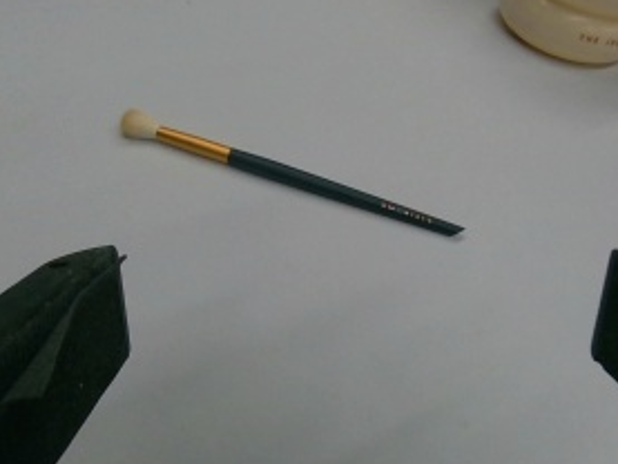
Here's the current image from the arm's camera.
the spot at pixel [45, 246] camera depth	181 millimetres.
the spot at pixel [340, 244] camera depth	202 millimetres.
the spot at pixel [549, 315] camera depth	194 millimetres.
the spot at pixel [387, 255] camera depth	201 millimetres.
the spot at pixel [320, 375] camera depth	164 millimetres.
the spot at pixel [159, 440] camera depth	143 millimetres.
